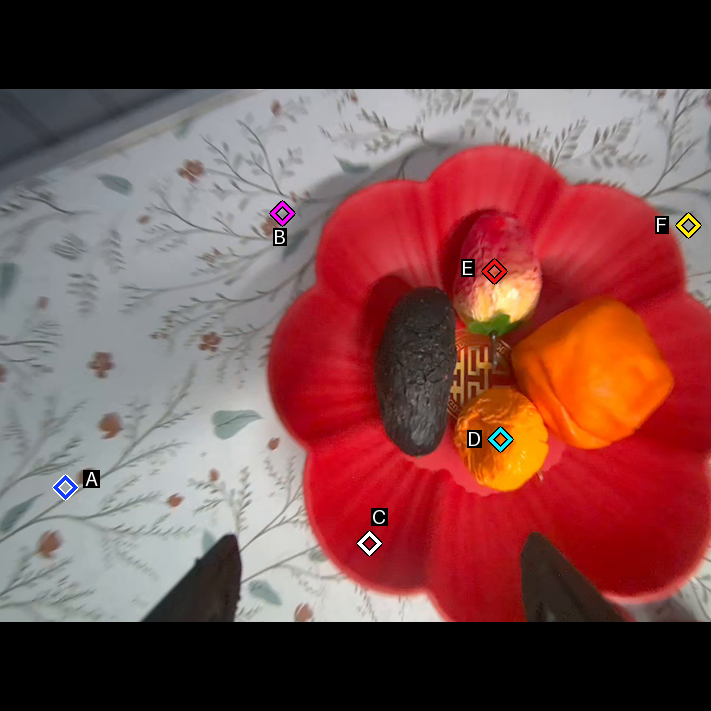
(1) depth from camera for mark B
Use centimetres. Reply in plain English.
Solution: I'd say 27.2 cm.
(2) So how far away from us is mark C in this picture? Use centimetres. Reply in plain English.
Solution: 19.6 cm, roughly.
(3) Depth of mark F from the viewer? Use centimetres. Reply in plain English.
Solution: I'd estimate 25.0 cm.
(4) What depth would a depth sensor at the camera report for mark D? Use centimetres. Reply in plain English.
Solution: The depth is 18.9 cm.
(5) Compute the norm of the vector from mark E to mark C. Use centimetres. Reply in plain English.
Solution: Around 15.6 cm.
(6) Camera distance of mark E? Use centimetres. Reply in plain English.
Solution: About 20.3 cm from the camera.
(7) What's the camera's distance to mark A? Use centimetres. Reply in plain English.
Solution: It's about 25.1 cm away.
